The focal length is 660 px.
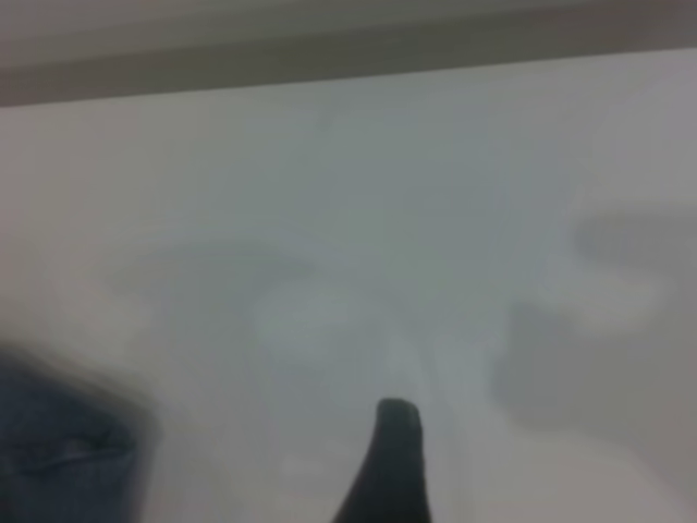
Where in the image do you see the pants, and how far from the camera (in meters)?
(56, 453), 0.401 meters

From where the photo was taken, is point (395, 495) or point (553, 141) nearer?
point (395, 495)

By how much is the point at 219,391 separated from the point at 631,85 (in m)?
0.29

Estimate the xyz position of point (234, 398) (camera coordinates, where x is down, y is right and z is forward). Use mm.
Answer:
(76, -64, 391)

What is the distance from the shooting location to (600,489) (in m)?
0.34

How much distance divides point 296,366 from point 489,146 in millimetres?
167

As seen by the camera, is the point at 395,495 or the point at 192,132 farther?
the point at 192,132

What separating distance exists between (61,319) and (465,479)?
0.27m

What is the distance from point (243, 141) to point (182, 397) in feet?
0.52

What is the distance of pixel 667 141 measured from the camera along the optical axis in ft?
1.16

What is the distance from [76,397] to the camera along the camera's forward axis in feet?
1.32

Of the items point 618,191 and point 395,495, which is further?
point 618,191

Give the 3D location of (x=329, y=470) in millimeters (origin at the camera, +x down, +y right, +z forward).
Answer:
(112, -8, 372)

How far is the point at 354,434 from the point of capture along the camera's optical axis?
373mm

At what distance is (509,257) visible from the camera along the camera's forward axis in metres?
0.37

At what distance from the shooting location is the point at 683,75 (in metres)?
0.36

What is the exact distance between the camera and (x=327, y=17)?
0.41 meters

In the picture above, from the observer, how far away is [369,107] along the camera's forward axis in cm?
39.5
